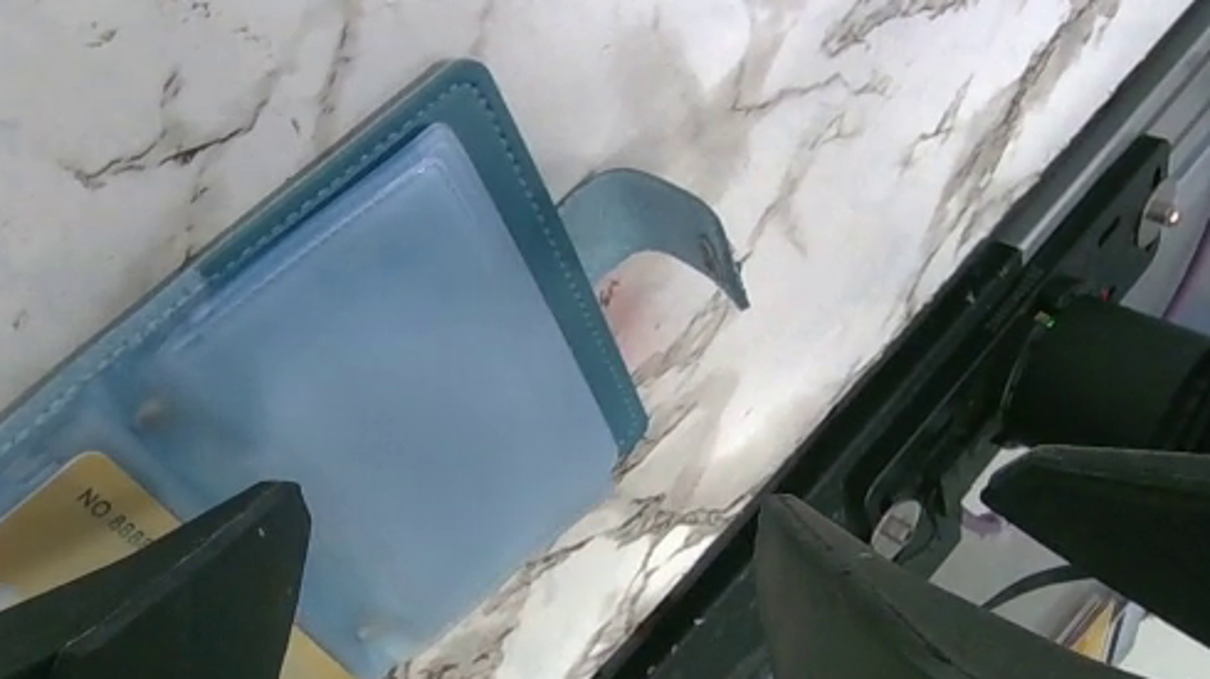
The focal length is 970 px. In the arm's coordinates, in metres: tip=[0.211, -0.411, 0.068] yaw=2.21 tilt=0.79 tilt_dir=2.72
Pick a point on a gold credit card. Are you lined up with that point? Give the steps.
Gold credit card: pixel (92, 514)
Where the gripper would land, going straight down: (382, 420)
Offset right in the image ≈ -0.051 m
Offset up in the image ≈ 0.003 m
Image right, in the arm's axes = (cos(yaw), sin(yaw)) = (cos(2.21), sin(2.21)) = (-0.597, 0.803)
Image up, in the arm's axes = (-sin(yaw), cos(yaw)) = (-0.803, -0.597)
Move = offset right * image right + offset up * image up = -0.051 * (-0.597, 0.803) + 0.003 * (-0.803, -0.597) = (0.028, -0.043) m
Goal = tip + move = (0.211, -0.411) + (0.028, -0.043) = (0.239, -0.454) m
Length of the move = sqrt(0.028^2 + (-0.043)^2) = 0.051 m
Lined up (within 0.02 m)? 0.051 >= 0.02, so no
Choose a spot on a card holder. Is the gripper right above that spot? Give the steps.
Card holder: pixel (393, 346)
Where the gripper would land, going straight down: (382, 420)
Offset right in the image ≈ 0.003 m
Offset up in the image ≈ 0.014 m
Image right, in the arm's axes = (cos(yaw), sin(yaw)) = (cos(2.21), sin(2.21)) = (-0.597, 0.803)
Image up, in the arm's axes = (-sin(yaw), cos(yaw)) = (-0.803, -0.597)
Move = offset right * image right + offset up * image up = 0.003 * (-0.597, 0.803) + 0.014 * (-0.803, -0.597) = (-0.013, -0.006) m
Goal = tip + move = (0.211, -0.411) + (-0.013, -0.006) = (0.198, -0.417) m
Length of the move = sqrt((-0.013)^2 + (-0.006)^2) = 0.014 m
Lined up (within 0.02 m)? 0.014 < 0.02, so yes
